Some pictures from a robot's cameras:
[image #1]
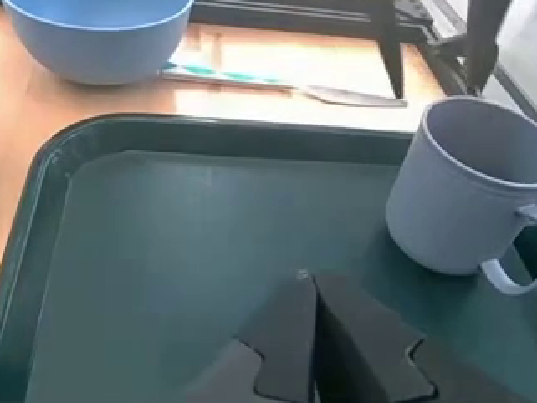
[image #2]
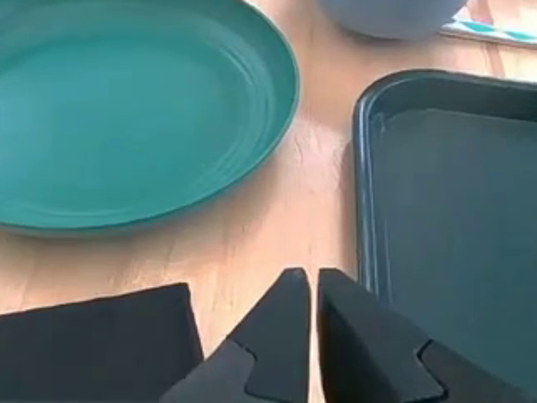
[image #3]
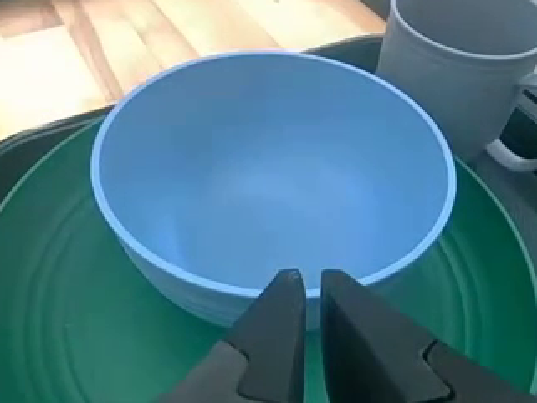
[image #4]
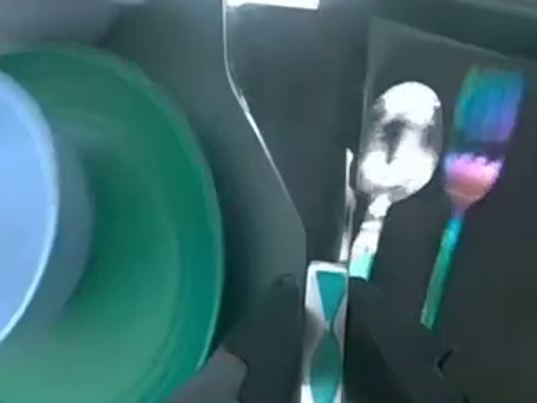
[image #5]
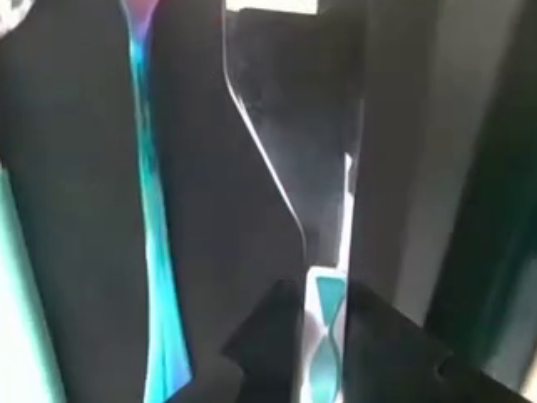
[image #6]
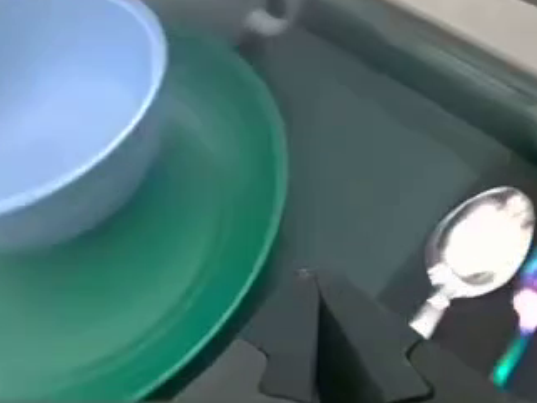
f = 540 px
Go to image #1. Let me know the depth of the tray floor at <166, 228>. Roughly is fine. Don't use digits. Thirty-five centimetres.
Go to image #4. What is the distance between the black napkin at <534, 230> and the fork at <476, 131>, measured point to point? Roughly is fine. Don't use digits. Five centimetres.
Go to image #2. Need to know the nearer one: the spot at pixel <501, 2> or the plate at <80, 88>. The plate at <80, 88>.
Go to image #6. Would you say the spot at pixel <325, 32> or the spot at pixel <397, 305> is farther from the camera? The spot at pixel <325, 32>.
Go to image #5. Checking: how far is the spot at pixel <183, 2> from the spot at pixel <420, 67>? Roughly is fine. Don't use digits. Five centimetres.
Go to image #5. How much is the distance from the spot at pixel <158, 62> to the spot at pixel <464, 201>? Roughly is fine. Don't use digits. Seven centimetres.
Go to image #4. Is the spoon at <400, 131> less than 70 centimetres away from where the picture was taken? Yep.
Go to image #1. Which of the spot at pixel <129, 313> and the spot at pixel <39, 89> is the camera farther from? The spot at pixel <39, 89>.
